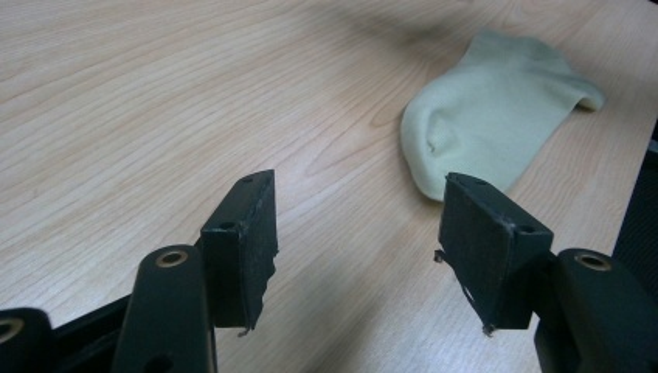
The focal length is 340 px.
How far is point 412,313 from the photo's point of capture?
0.123 m

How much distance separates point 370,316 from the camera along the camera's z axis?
0.395 ft

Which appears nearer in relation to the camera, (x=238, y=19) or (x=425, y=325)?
(x=425, y=325)

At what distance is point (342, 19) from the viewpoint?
0.792ft

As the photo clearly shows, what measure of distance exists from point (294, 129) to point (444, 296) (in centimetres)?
10.2

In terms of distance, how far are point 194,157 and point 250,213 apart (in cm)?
8.5

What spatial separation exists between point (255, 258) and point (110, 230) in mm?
77

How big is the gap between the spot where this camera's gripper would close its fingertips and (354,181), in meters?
0.043

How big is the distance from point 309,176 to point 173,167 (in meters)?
0.059

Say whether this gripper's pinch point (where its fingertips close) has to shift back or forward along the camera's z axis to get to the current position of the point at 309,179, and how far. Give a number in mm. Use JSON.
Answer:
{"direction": "forward", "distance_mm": 38}

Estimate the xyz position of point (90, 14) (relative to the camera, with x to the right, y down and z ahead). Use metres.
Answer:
(-0.140, -0.101, 0.196)

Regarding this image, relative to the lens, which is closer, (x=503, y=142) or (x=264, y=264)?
(x=264, y=264)

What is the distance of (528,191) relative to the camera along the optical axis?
17.0 centimetres

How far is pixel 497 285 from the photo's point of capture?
0.242 ft

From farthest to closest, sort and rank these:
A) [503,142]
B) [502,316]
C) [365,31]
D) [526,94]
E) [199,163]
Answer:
[365,31]
[526,94]
[503,142]
[199,163]
[502,316]

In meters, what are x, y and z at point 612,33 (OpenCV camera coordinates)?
(0.261, -0.141, 0.308)

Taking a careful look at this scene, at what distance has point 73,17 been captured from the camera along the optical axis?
192 millimetres

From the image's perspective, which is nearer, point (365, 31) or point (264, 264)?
point (264, 264)

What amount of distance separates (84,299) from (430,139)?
0.506ft

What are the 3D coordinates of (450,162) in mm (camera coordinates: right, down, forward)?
(61, -12, 169)

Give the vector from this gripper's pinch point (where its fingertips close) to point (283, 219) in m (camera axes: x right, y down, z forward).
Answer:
(-0.028, 0.006, 0.024)

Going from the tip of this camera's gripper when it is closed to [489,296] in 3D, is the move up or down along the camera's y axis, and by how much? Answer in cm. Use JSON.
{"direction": "down", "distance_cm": 1.7}

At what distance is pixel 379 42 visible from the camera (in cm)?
23.1

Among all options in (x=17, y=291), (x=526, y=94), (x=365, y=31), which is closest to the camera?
(x=17, y=291)

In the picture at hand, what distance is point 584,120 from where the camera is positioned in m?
0.216

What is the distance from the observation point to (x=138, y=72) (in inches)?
6.86

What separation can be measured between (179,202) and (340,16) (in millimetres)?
182
